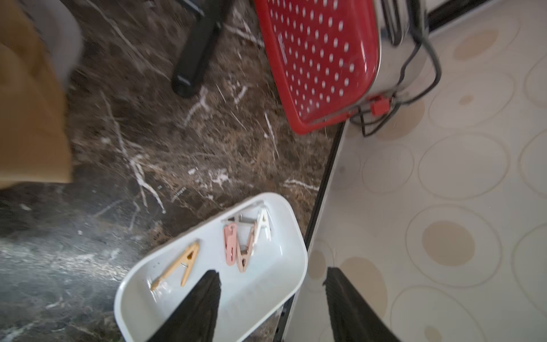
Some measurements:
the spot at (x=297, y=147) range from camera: 40cm
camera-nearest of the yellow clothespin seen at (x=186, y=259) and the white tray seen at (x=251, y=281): The yellow clothespin
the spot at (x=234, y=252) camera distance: 30cm
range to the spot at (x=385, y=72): 25cm
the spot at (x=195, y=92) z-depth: 30cm
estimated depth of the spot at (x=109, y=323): 25cm
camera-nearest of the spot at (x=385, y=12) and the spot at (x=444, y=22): The spot at (x=385, y=12)
